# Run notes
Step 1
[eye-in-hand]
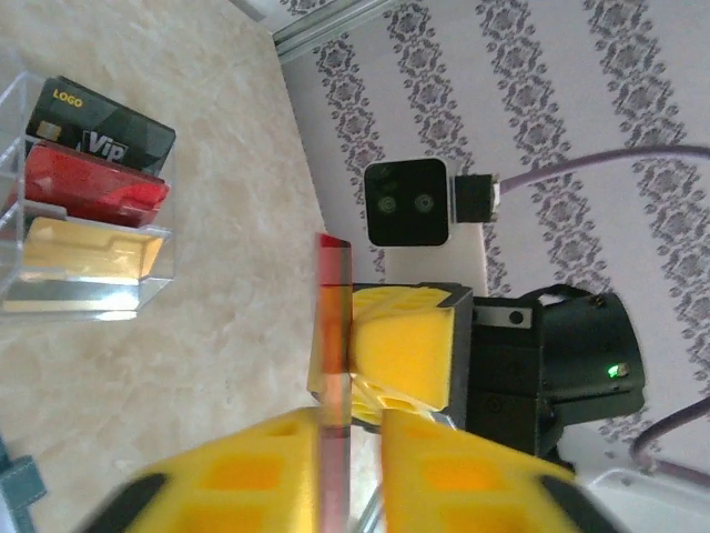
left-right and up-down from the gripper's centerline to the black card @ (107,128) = Left: 14.7 centimetres, up: 3.5 centimetres
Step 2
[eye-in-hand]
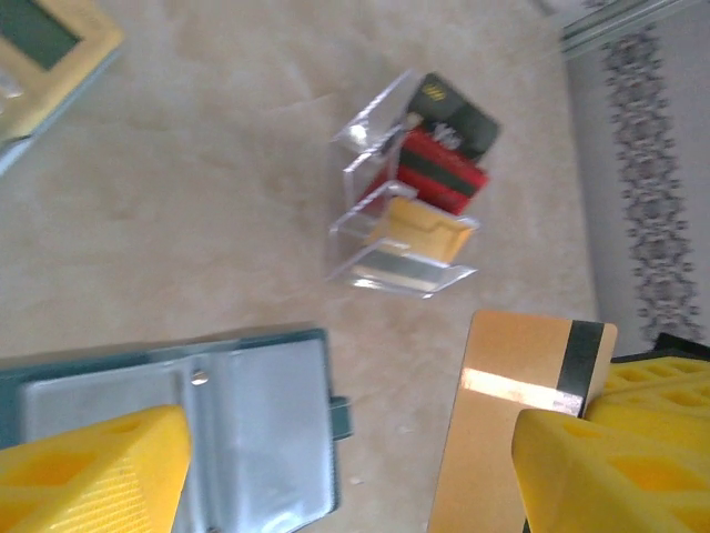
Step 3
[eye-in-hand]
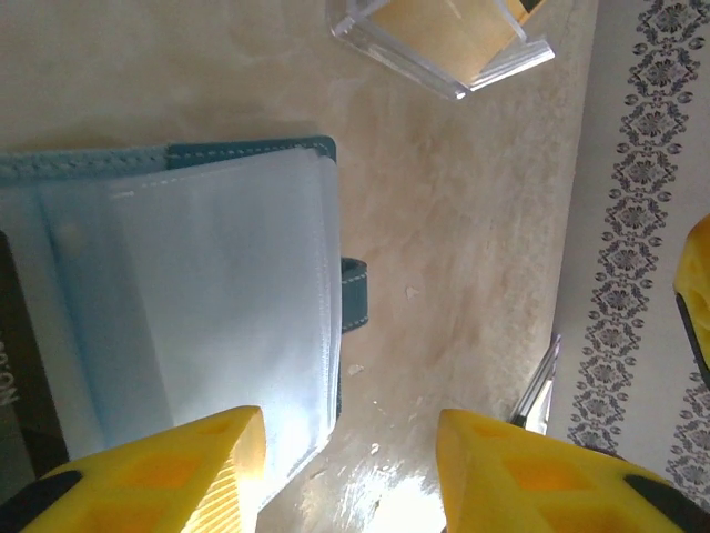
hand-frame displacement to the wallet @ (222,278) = Left: 3.1 centimetres, up: 2.5 centimetres, forward: 2.3 centimetres
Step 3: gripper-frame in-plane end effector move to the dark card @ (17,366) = Left: 5.6 centimetres, up: 2.5 centimetres
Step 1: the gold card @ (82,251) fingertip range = 22.5 centimetres
